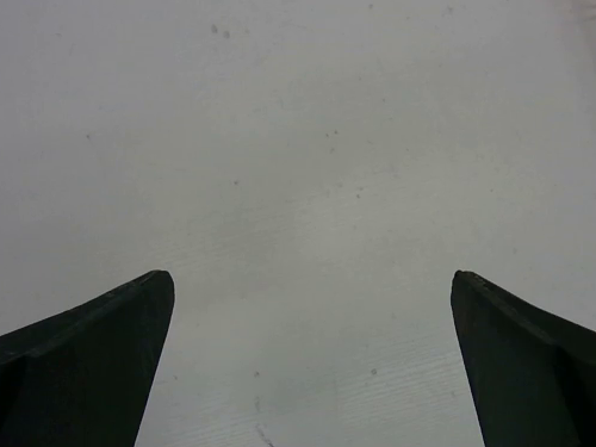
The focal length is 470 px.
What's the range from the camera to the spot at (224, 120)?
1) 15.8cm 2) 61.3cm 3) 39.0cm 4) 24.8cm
3
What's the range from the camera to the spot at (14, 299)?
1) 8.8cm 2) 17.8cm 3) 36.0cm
3
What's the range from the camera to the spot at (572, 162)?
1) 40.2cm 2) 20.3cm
1
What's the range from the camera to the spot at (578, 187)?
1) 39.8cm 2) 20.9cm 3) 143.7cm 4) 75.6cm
1
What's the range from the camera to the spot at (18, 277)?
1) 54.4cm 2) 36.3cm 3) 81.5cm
2
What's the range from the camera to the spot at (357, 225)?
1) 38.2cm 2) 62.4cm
1
